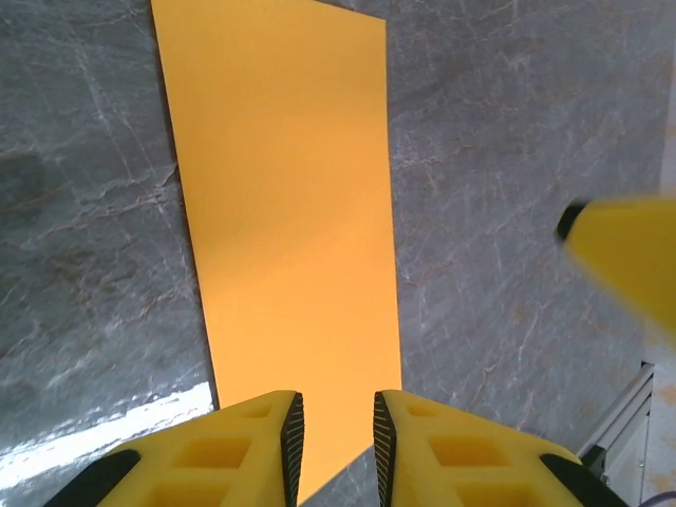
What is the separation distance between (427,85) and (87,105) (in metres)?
0.145

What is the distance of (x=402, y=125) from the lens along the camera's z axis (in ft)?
0.617

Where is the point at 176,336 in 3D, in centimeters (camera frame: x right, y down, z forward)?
(-5.0, 2.6, 13.2)

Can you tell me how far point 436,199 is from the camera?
0.690 ft

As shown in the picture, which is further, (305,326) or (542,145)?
(542,145)

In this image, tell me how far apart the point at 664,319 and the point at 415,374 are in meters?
0.141

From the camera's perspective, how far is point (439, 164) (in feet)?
0.685

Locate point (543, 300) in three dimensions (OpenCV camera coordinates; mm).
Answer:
(158, 35, 311)

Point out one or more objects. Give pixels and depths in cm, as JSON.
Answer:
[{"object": "table", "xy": [507, 158], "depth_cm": 25.1}, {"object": "blurred yellow block", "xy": [628, 255], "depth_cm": 9.7}]

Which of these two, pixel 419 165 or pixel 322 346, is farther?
pixel 419 165

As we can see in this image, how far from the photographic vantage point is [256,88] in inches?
5.47

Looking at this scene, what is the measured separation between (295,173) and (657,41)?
46.4 centimetres

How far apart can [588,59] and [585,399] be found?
0.310 metres

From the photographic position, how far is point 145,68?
11.7cm

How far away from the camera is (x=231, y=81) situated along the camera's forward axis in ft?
0.437

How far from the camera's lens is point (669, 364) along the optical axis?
0.554 meters

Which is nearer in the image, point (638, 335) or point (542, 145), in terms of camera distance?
point (542, 145)

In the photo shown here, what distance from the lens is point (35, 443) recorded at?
111 millimetres
